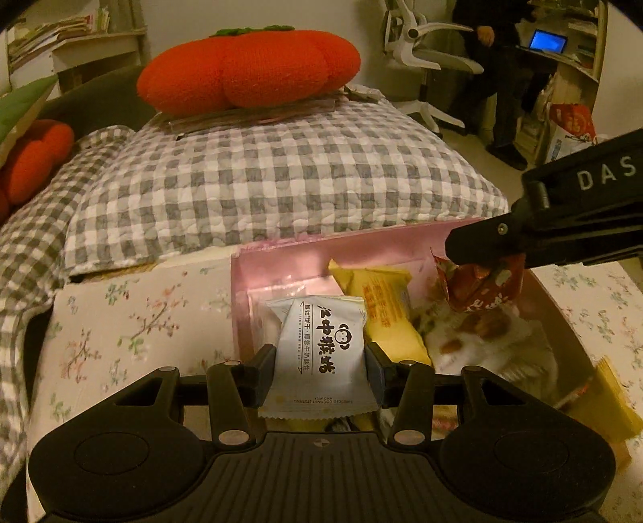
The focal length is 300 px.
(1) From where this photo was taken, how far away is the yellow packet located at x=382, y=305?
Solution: 0.197 meters.
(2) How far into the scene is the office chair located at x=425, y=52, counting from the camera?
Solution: 1.141 meters.
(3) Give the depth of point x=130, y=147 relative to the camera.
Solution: 0.365 meters.
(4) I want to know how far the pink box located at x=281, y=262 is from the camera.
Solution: 0.259 meters.
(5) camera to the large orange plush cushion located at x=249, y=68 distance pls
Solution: 0.298 meters.
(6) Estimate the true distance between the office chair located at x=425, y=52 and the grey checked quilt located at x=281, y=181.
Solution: 1.449 meters.
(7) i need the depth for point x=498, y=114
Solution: 1.406 meters.
